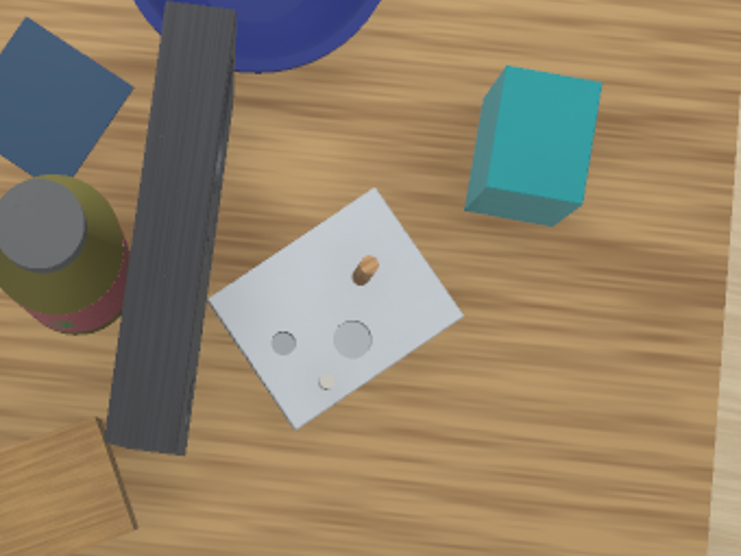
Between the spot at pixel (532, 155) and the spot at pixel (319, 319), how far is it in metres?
0.110
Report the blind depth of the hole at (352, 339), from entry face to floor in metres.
0.006
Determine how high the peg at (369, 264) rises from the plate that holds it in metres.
0.040
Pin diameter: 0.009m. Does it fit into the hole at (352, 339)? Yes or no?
Yes
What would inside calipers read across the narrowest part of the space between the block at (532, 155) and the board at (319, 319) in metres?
0.027
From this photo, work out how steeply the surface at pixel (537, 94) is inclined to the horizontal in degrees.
0
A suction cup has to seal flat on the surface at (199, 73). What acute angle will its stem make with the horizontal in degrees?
90
